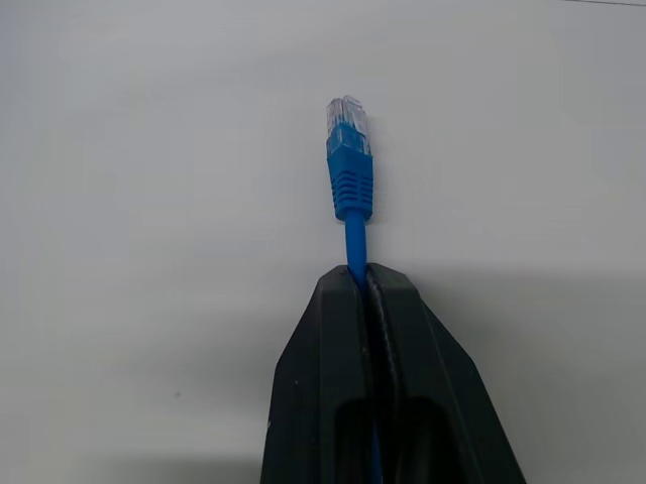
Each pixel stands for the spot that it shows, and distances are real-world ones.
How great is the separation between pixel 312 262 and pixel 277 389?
5.1 centimetres

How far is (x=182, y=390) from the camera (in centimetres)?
9.9

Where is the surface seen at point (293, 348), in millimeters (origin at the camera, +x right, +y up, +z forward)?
(-4, -19, 71)

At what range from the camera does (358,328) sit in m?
0.069

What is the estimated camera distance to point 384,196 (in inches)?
4.60

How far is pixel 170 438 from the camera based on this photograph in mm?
97

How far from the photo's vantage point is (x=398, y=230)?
0.112 m

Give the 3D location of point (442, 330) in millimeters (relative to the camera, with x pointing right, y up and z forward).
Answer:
(22, -16, 70)

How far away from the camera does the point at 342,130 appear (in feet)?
0.344

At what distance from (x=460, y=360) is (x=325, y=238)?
0.057 meters

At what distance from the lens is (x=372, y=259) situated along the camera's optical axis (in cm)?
11.0

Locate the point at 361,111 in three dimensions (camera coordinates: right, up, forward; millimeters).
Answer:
(14, 40, 123)

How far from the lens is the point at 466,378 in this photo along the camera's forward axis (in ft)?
0.207

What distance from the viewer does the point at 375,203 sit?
116 mm

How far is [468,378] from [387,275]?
0.027 meters

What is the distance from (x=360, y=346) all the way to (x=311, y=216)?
2.24 inches
